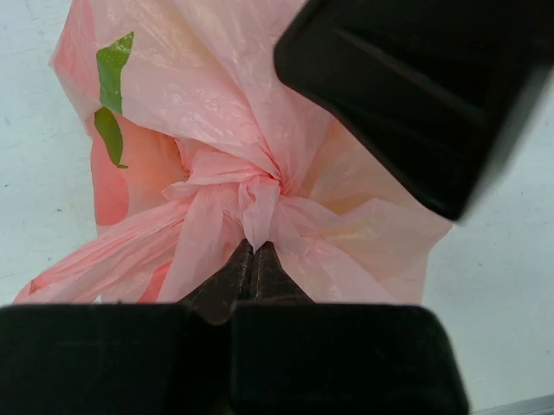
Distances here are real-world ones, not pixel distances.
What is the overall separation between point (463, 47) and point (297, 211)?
105 mm

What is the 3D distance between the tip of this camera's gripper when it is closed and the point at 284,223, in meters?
0.016

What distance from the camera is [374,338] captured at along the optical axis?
0.107 ft

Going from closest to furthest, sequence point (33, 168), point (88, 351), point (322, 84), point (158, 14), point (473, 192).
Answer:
point (88, 351)
point (473, 192)
point (322, 84)
point (158, 14)
point (33, 168)

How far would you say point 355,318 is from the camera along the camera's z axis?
0.034 meters

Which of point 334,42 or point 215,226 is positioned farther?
point 215,226

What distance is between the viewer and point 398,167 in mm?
81

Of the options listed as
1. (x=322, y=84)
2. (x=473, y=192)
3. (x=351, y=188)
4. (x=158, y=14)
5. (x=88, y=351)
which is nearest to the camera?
(x=88, y=351)

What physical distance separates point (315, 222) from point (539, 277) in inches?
9.64

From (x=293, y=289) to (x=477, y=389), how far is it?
30.6cm

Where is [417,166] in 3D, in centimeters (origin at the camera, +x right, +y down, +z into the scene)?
(3.4, -1.0, 7.8)

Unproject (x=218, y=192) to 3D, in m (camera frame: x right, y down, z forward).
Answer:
(-0.023, -0.008, 0.152)

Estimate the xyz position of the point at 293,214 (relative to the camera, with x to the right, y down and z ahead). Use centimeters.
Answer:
(1.1, 0.2, 15.7)

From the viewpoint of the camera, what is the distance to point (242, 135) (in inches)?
5.26

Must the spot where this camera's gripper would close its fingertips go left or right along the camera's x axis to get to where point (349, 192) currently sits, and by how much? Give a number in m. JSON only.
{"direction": "right", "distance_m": 0.050}

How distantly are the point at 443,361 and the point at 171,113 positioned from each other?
12.6 cm

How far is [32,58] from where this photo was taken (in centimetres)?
26.8

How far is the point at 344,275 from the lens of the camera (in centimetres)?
16.4

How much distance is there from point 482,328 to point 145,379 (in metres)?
0.338

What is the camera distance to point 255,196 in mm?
143

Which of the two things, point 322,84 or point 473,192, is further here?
point 322,84

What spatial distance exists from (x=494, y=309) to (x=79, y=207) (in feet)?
1.195

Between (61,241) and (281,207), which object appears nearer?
(281,207)

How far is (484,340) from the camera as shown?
294 millimetres

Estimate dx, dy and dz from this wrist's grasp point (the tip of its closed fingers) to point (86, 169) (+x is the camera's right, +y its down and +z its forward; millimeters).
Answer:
(-146, -50, 128)

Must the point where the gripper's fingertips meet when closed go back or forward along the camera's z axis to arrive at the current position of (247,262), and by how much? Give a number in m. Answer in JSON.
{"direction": "back", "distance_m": 0.033}

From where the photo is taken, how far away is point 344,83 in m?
0.089
